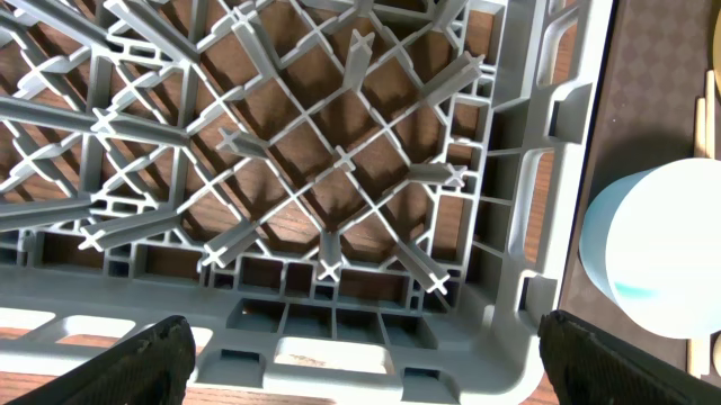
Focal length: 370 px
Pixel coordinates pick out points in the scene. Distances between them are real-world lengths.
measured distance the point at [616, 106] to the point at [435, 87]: 0.161m.
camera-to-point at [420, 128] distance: 0.263m.
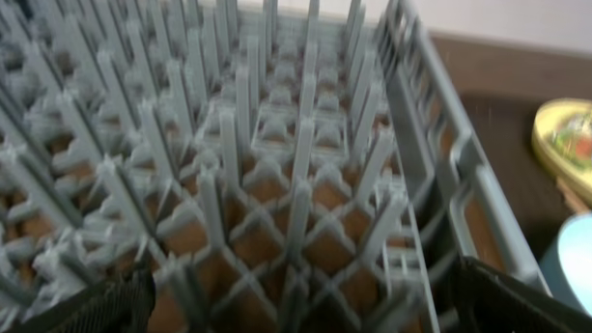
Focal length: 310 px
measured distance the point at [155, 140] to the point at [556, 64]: 0.630m.
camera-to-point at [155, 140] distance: 0.223m.
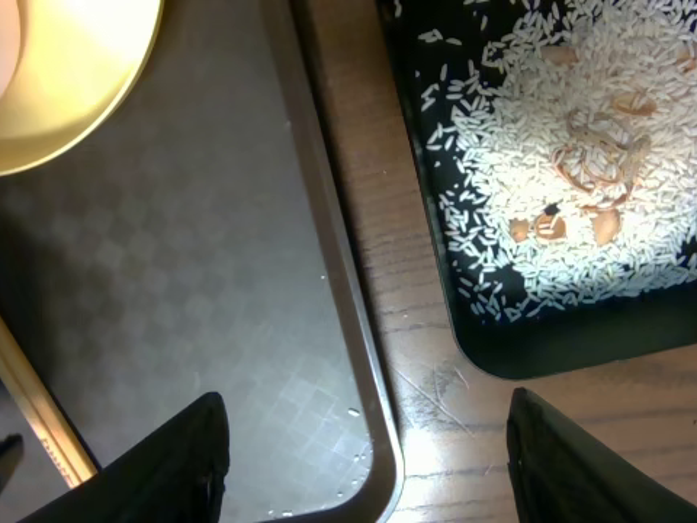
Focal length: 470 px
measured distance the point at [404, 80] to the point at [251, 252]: 0.104m.
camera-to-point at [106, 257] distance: 0.230m.
